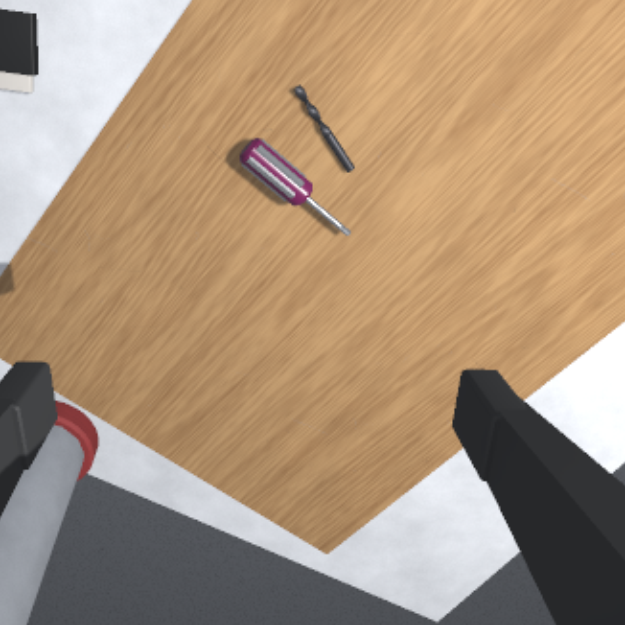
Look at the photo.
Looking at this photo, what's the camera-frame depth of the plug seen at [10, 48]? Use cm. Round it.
About 30 cm.

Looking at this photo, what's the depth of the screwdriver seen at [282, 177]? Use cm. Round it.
About 36 cm.

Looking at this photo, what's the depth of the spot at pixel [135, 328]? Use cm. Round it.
About 43 cm.

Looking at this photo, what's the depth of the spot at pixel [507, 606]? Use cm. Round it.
About 192 cm.

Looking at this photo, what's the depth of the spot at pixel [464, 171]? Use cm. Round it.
About 40 cm.

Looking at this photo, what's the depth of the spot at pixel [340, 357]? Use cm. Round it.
About 47 cm.

